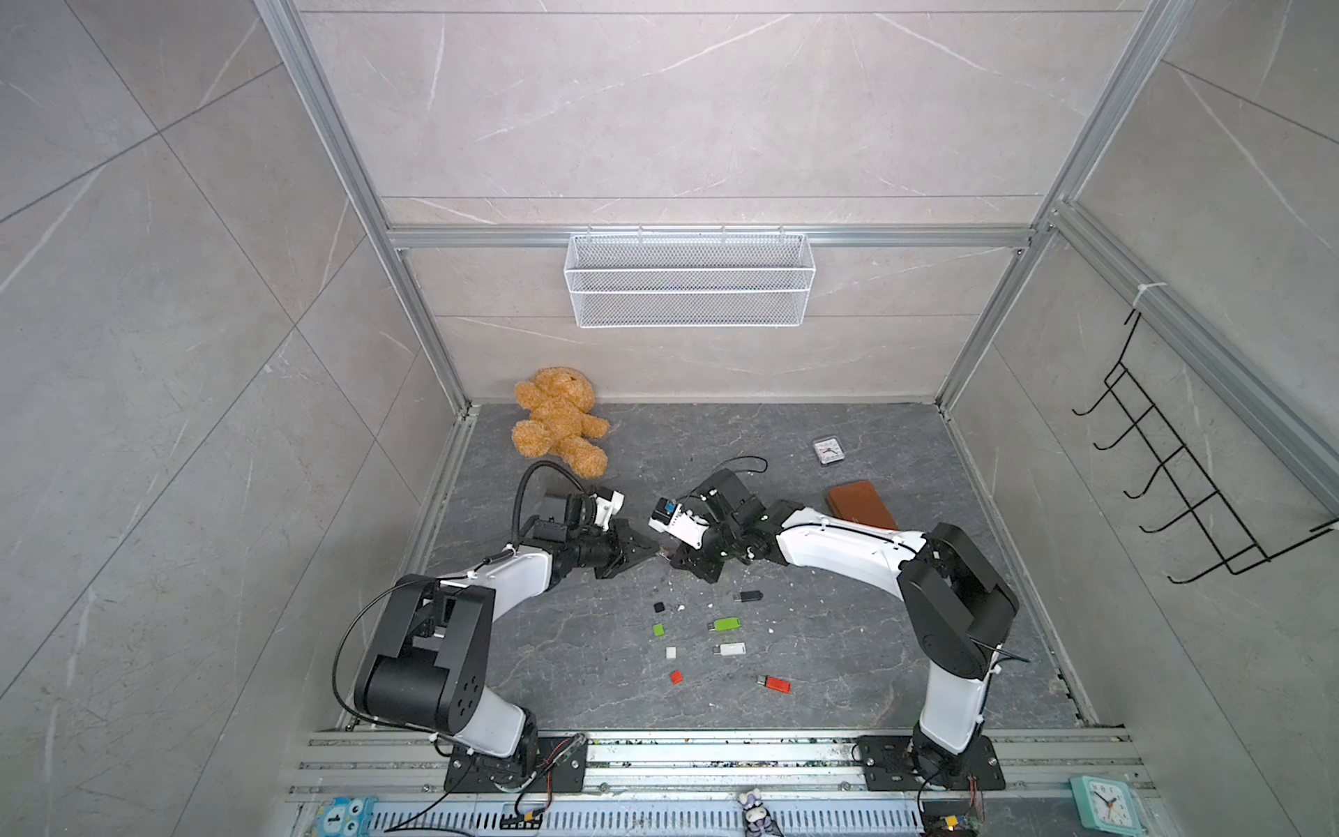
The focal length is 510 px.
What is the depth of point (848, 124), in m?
0.809
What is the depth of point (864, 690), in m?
0.822
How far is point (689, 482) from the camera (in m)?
1.086
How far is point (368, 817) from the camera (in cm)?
70.6
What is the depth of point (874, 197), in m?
0.897
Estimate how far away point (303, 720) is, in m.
0.757
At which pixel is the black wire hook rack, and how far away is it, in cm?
(1171, 460), 69.5 cm
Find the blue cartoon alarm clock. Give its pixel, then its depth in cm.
(339, 816), 69.6 cm
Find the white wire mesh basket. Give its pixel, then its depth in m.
(606, 289), 0.953 m
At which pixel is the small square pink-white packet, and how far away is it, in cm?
(830, 450), 111.2 cm
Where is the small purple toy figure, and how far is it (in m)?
(758, 822), 0.681 m
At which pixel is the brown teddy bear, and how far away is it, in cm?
(558, 401), 111.3 cm
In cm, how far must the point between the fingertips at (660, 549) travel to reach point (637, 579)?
10.1
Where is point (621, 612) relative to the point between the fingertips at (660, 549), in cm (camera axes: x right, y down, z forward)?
-7.2, 11.8, 2.6
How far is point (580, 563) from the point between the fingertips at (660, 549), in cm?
14.6
